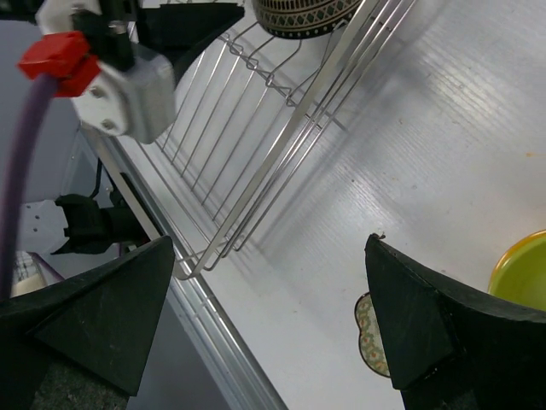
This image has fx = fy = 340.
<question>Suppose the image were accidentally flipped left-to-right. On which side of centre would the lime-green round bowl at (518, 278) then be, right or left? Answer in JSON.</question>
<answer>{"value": "left"}</answer>
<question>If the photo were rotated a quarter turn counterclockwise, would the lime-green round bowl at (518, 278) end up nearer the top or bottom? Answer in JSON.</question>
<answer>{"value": "top"}</answer>
